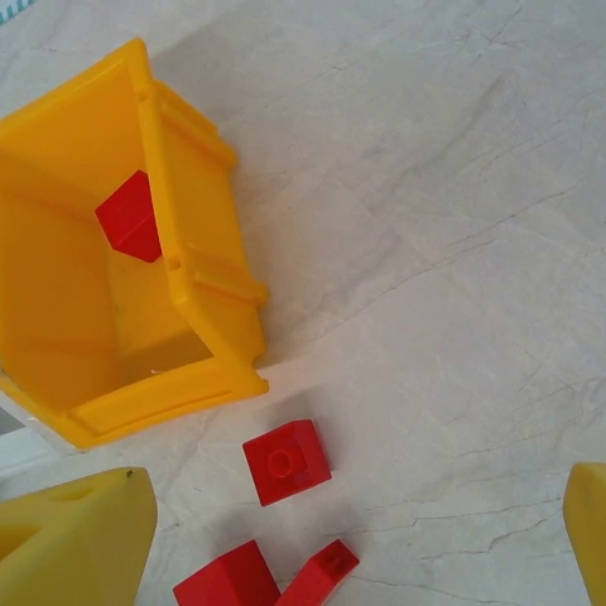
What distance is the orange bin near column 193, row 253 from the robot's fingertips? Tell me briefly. My estimate: 15.7 centimetres.
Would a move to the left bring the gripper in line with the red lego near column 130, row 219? Yes.
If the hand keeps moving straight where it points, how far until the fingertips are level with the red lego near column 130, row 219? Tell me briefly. 20.7 centimetres forward.
